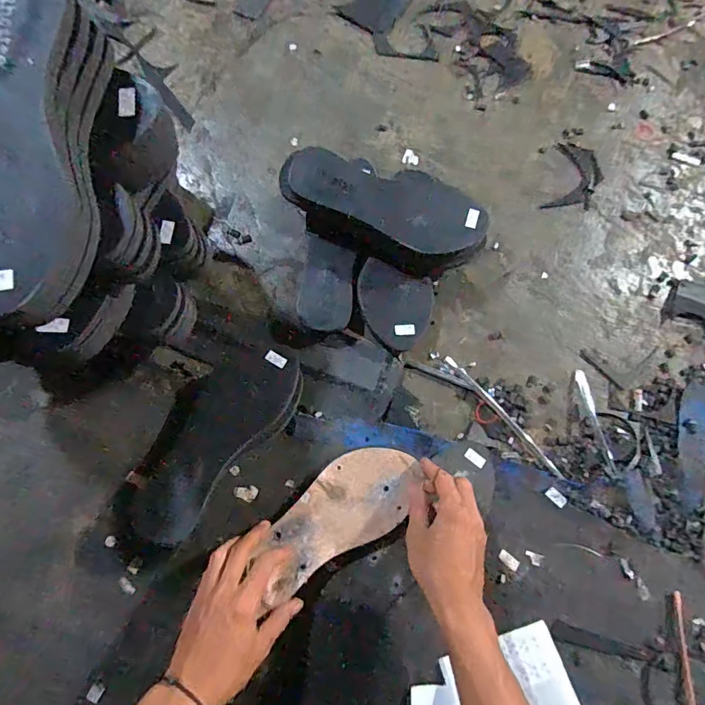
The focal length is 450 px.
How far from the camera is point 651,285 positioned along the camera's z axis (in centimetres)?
61.5

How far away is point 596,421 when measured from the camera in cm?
56.5

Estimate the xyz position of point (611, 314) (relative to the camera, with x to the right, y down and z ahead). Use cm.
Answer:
(34.3, -5.0, 60.2)

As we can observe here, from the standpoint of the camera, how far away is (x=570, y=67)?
0.690 metres

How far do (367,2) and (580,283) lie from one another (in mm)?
532

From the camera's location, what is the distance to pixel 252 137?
632 mm

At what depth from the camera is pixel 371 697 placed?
0.465 metres

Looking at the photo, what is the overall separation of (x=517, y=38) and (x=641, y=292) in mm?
427

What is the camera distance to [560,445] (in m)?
0.565

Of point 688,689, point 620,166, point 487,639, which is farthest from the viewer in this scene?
point 620,166

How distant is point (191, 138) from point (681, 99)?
739 millimetres

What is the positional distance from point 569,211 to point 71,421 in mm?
697

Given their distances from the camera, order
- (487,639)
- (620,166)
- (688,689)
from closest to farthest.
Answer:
1. (487,639)
2. (688,689)
3. (620,166)

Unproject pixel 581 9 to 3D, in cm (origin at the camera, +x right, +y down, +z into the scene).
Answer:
(36.4, -54.4, 72.2)

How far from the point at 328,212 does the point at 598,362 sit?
39.7cm

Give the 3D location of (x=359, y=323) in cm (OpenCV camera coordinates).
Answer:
(0.9, -3.7, 57.0)

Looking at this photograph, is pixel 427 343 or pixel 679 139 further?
pixel 679 139

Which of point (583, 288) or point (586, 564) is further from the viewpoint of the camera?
point (583, 288)

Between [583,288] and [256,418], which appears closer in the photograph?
[256,418]

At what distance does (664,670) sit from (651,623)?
0.147ft

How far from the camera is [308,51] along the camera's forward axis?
2.198 ft

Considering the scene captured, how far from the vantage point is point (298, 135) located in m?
0.636

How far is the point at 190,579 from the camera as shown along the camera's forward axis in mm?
483
